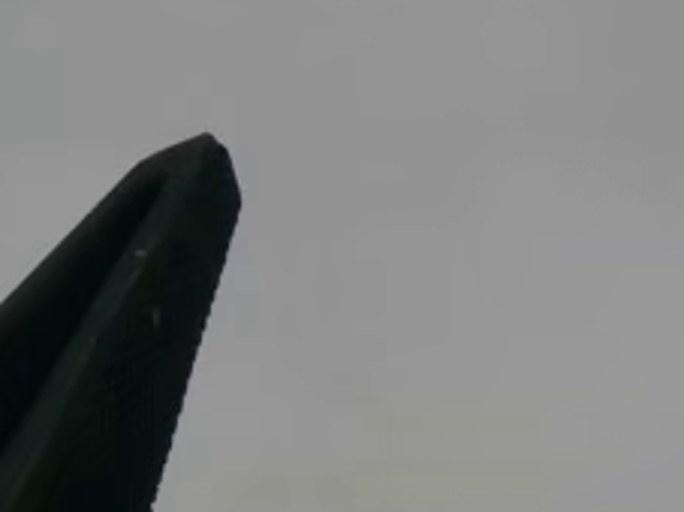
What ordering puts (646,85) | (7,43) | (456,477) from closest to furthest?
(456,477)
(646,85)
(7,43)

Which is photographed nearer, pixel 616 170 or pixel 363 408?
pixel 363 408

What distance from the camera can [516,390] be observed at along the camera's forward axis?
0.870ft

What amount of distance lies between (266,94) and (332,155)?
4.2 cm

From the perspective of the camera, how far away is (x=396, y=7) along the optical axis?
399 mm

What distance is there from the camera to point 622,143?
13.05 inches

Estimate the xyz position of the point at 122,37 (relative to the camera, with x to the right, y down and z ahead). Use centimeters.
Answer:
(-8.1, -8.4, 39.5)

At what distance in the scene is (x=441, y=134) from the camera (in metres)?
0.342

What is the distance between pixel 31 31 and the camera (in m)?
0.400

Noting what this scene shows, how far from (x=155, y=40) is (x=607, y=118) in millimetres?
175

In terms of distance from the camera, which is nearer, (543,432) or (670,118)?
(543,432)

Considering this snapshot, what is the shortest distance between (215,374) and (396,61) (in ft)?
0.498

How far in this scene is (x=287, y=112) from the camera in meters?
0.356

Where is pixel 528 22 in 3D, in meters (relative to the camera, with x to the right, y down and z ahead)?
(0.076, -0.095, 0.387)

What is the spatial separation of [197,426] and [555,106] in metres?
0.170

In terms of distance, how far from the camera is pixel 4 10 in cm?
41.1

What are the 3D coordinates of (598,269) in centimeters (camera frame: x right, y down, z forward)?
(7.8, 0.4, 29.2)

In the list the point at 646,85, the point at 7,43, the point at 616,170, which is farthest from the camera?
the point at 7,43

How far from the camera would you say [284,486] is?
25.3 centimetres

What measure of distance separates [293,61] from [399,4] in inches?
2.22

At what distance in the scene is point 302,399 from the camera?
27.0 centimetres

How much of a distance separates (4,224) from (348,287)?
0.110 m

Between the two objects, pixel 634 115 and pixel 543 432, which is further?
pixel 634 115
